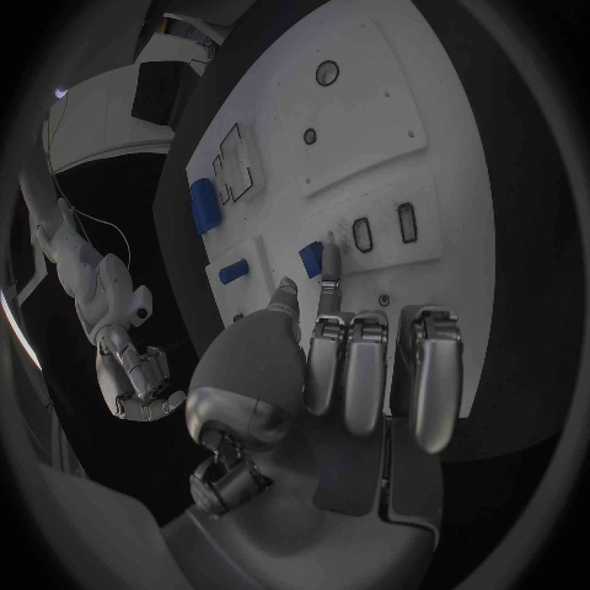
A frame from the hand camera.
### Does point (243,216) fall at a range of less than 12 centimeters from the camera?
Nope

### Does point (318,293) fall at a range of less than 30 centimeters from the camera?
Yep

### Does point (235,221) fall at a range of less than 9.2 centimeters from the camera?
Nope

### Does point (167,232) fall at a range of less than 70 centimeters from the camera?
Yep

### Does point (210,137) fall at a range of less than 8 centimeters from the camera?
Nope

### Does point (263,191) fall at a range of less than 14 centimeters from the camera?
Nope

